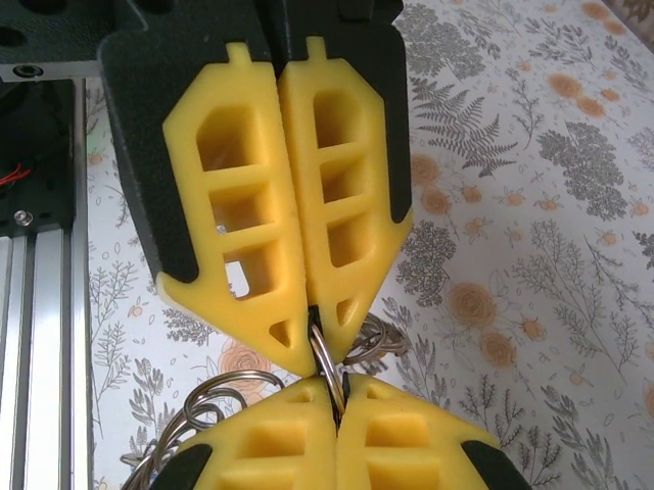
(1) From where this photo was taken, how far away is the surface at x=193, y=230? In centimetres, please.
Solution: 6.6
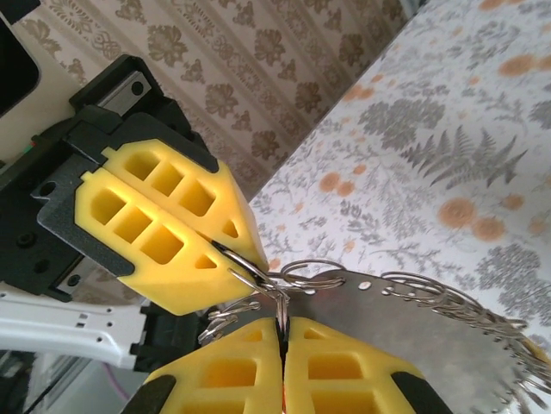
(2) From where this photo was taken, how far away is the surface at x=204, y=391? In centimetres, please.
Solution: 5.9
